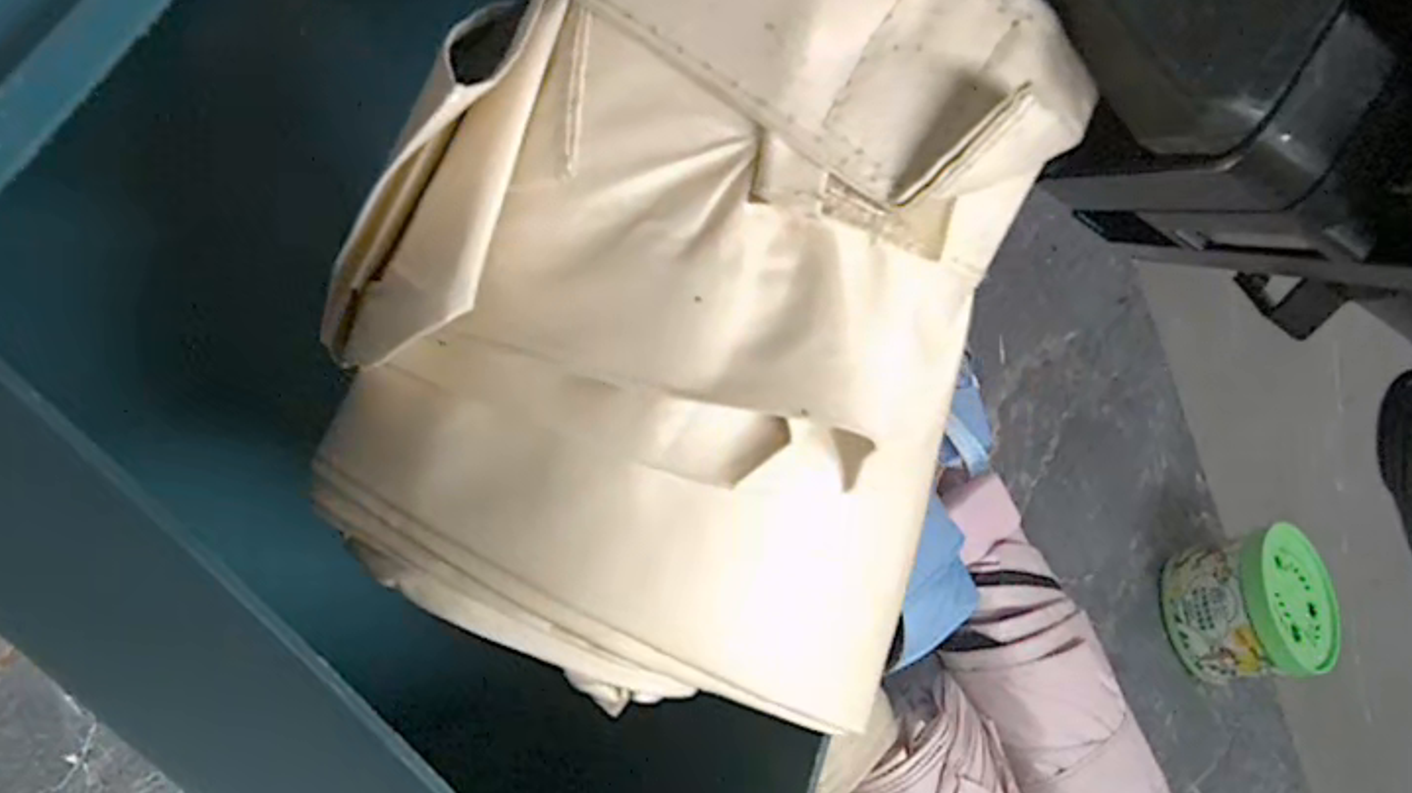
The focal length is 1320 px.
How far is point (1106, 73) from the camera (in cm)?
14.4
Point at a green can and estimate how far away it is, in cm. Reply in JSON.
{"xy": [1255, 601], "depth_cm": 61.8}
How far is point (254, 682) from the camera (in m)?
0.155
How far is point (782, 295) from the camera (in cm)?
14.8
